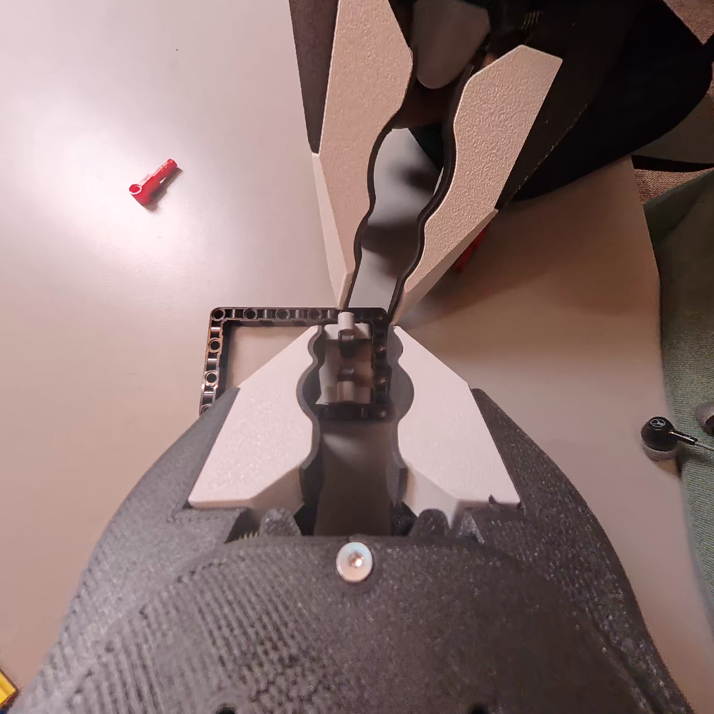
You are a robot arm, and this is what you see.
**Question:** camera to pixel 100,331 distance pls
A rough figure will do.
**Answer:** 15 cm

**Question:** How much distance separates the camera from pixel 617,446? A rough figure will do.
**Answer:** 15 cm

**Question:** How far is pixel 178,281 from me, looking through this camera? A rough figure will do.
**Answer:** 16 cm

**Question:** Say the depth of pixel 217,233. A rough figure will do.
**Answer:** 17 cm

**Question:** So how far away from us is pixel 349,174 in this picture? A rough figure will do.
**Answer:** 11 cm

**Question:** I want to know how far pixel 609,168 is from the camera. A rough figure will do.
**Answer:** 18 cm

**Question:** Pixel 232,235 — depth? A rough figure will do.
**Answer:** 17 cm

